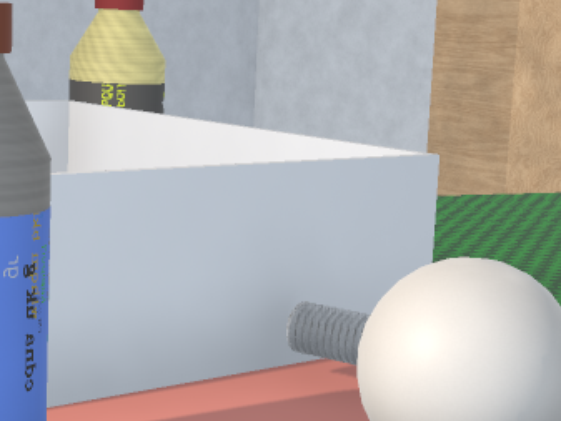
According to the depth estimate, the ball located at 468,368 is forty-one centimetres from the camera.
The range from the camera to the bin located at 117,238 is fifty-one centimetres.
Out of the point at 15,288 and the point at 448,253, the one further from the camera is the point at 448,253.
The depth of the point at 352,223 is fifty-eight centimetres.
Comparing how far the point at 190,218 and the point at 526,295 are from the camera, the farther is the point at 190,218.
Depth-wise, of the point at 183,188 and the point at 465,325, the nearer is the point at 465,325.
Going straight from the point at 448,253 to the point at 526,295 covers forty-three centimetres.
